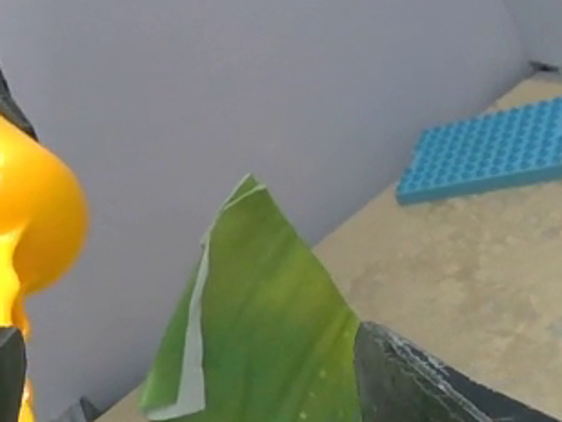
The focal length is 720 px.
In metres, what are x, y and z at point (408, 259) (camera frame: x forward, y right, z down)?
(0.790, 0.134, 0.053)

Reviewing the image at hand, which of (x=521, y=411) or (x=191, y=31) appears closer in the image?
(x=521, y=411)

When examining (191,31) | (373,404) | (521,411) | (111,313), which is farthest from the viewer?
(111,313)

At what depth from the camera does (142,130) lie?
817 millimetres

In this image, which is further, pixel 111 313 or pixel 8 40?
pixel 111 313

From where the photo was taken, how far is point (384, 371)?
0.407 feet

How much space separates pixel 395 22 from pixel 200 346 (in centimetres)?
68.3

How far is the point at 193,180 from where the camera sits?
2.827ft

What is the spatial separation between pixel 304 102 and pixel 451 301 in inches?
12.54

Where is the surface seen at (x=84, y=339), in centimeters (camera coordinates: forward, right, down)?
(86.1, -24.4, 15.9)

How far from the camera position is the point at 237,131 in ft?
2.844

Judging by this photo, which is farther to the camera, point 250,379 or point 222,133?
point 222,133

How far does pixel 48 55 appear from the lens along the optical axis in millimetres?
752

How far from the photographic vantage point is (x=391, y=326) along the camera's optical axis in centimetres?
71.9

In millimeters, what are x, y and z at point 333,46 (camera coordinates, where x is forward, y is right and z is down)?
(888, 61, -197)

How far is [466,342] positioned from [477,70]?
0.456 m

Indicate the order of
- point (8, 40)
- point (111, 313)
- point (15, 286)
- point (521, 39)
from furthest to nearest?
point (521, 39)
point (111, 313)
point (8, 40)
point (15, 286)

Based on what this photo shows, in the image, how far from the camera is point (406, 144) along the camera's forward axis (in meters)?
0.972

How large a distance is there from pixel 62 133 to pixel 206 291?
0.515 meters

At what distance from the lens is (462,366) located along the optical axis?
63.4cm

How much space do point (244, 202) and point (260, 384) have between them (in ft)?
0.298

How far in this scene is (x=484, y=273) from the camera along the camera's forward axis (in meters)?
0.714
